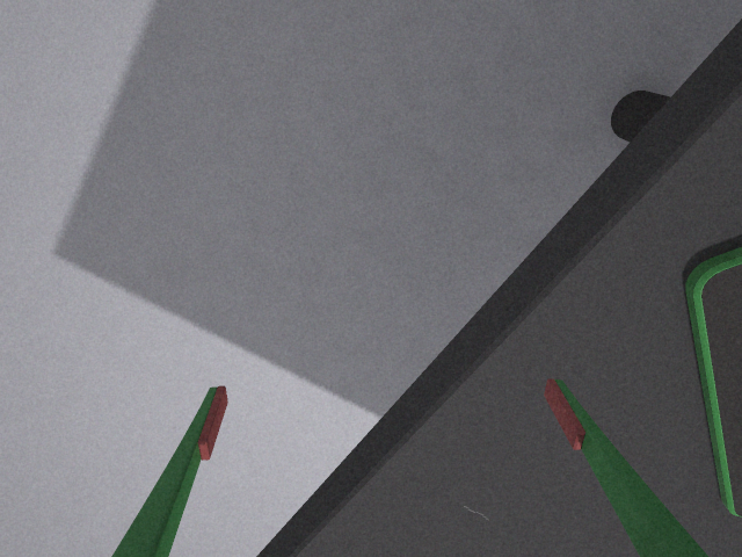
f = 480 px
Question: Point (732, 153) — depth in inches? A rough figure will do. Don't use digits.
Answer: six inches

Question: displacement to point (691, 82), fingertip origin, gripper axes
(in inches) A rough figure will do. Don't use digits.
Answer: right four inches, up three inches and forward three inches

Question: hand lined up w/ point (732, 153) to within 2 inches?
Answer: no

